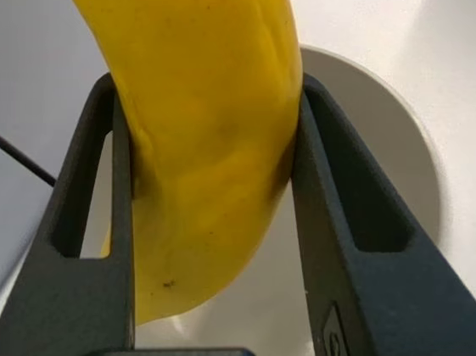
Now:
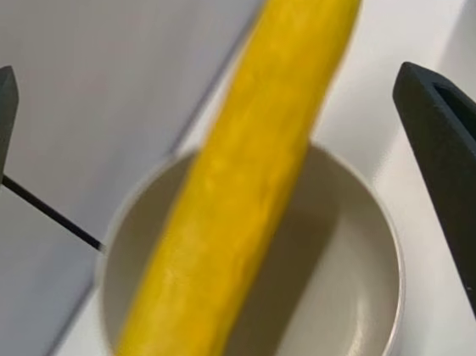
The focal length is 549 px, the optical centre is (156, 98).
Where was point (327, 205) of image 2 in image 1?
hidden
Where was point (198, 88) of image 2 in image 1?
hidden
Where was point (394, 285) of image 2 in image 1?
hidden
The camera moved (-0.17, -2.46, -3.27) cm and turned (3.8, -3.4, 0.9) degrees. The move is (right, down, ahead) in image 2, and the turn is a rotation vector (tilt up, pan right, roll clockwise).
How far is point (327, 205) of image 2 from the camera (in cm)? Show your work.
In image 1: hidden, so can't triangulate
Estimated depth: about 27.3 cm
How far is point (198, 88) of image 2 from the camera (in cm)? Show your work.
In image 1: hidden, so can't triangulate
Estimated depth: about 33.5 cm
